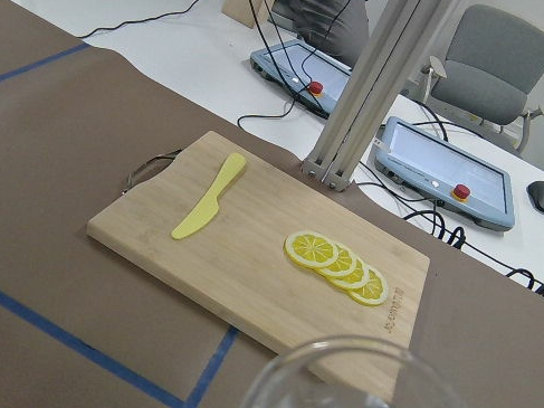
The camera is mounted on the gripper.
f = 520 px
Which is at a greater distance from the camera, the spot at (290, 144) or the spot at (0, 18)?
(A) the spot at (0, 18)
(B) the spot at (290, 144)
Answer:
B
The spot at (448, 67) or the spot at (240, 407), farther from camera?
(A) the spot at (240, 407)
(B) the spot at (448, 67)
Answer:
B
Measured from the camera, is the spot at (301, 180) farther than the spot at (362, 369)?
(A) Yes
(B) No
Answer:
A
